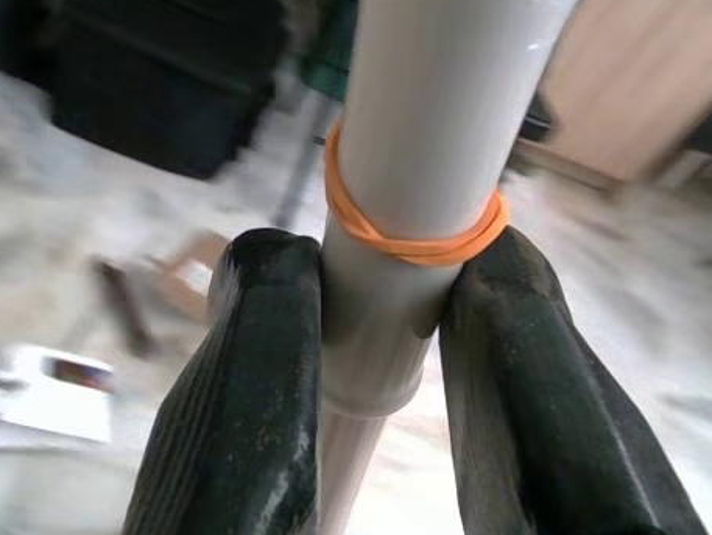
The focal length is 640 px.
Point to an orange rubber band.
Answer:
(426, 251)

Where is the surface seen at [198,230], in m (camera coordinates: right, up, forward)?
(-0.266, 0.064, 1.066)

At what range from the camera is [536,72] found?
0.215ft

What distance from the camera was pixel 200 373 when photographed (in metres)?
0.07

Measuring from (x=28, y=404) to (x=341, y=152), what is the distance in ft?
2.58

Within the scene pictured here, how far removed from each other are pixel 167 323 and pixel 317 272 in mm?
879

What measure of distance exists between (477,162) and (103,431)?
804 millimetres

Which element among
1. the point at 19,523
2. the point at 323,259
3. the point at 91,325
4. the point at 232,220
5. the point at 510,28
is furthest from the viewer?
the point at 232,220

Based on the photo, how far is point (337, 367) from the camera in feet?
0.33

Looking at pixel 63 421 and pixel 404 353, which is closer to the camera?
pixel 404 353

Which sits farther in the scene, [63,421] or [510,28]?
[63,421]

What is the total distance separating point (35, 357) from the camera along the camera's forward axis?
0.77 m

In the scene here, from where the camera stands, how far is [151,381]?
86.0 centimetres

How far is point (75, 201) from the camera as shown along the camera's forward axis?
97.8cm

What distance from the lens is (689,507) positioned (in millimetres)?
63

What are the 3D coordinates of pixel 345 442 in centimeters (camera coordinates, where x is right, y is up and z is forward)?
(-0.2, -3.1, 11.8)

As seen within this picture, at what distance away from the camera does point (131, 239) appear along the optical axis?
3.231ft

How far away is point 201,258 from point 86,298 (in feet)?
0.64
